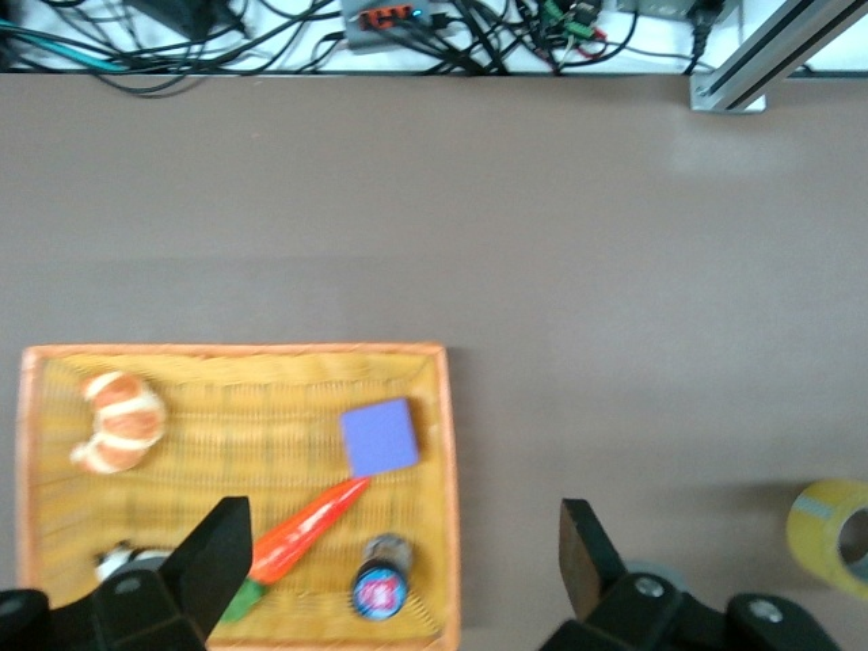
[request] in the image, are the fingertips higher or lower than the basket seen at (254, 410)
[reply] Lower
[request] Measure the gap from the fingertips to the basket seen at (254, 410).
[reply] Approx. 420 millimetres
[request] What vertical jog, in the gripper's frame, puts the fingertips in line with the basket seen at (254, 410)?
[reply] Down: 53 millimetres
